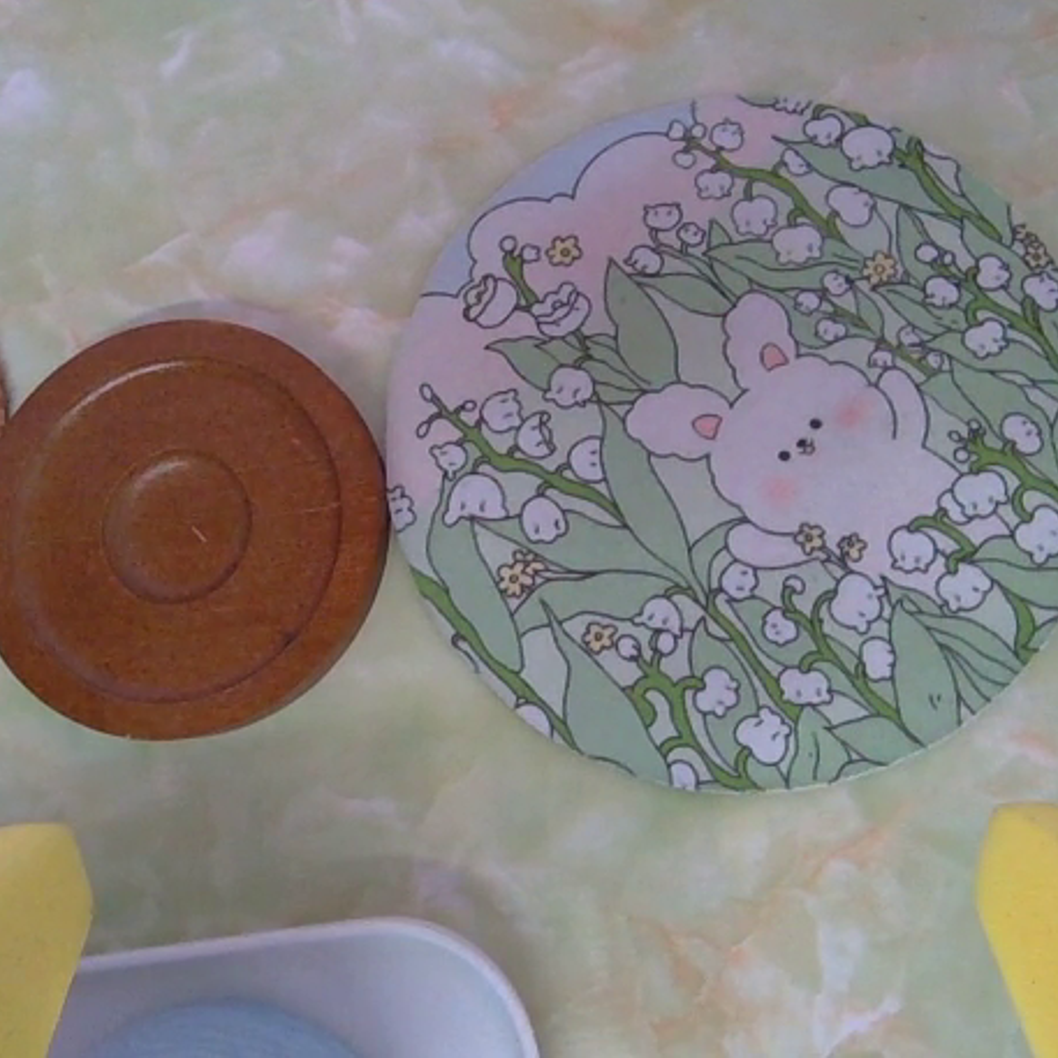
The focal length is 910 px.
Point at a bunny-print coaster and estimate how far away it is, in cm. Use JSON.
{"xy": [751, 438], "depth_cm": 22.6}
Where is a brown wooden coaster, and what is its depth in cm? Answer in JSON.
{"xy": [179, 535], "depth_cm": 23.3}
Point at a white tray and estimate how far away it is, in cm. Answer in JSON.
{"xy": [397, 987], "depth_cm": 20.6}
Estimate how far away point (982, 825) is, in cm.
20.7
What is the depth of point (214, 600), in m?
0.228
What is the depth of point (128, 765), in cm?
23.0
